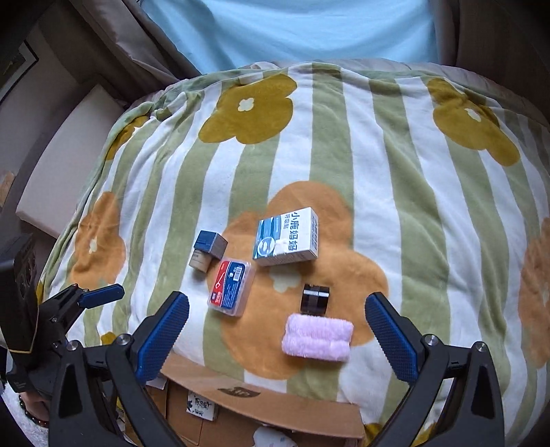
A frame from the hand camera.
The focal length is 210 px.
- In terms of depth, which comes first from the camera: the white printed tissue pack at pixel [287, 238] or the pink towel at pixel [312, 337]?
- The pink towel is the nearer one.
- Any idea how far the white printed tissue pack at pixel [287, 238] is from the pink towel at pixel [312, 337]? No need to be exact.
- 12 cm or so.
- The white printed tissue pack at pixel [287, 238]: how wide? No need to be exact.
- Looks like 8 cm.
